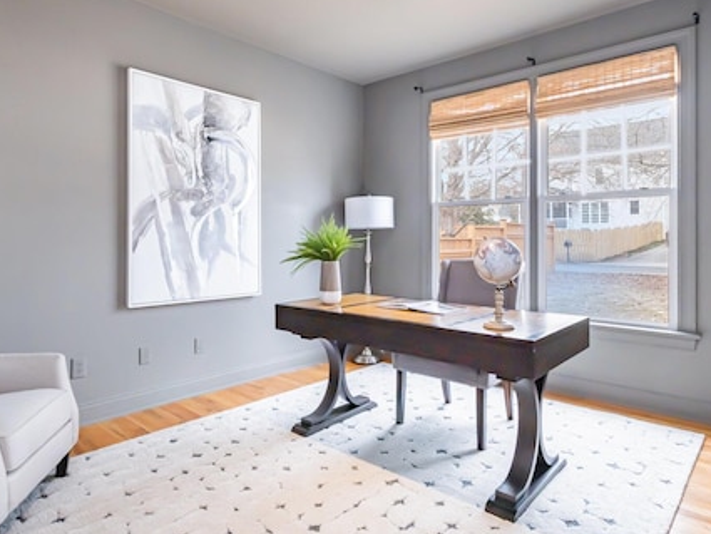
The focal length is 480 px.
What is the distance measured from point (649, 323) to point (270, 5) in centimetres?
323

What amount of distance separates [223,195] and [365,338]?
168cm

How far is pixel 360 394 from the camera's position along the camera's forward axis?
11.2 feet

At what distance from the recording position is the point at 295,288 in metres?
4.08

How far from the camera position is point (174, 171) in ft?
10.2

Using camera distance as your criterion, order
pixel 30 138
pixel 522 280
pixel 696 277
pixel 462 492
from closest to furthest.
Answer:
pixel 462 492 → pixel 30 138 → pixel 696 277 → pixel 522 280

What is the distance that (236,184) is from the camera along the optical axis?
3.49 metres

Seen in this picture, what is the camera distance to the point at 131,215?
292 cm

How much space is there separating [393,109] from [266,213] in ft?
5.32

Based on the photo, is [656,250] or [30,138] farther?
[656,250]

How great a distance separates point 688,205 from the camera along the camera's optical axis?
9.86ft

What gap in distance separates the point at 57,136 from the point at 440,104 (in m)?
2.93

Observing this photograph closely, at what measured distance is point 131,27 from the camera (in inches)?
114

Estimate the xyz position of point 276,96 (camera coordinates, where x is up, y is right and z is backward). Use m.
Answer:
(1.41, -0.65, -3.81)

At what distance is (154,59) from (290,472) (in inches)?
104

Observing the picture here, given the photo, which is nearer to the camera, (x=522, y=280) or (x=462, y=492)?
(x=462, y=492)

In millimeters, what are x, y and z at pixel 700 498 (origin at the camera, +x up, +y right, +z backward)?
(-966, 1449, -2155)

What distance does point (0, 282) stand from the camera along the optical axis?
2453 millimetres

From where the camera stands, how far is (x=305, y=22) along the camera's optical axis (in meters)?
3.26

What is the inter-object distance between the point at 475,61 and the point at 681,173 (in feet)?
5.70

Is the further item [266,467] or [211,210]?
[211,210]

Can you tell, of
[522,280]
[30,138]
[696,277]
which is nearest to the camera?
[30,138]

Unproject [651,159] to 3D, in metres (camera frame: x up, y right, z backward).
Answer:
(0.70, 1.92, -3.16)
